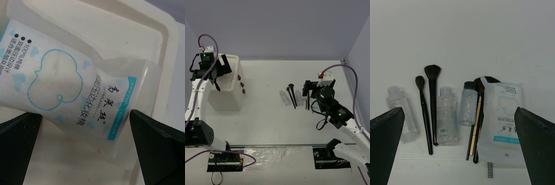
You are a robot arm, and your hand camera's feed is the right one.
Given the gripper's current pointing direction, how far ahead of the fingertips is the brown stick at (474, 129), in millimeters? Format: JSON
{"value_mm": 101}
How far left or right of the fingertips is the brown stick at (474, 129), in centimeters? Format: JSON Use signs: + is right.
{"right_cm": 3.4}
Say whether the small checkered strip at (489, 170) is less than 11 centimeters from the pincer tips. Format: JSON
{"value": false}
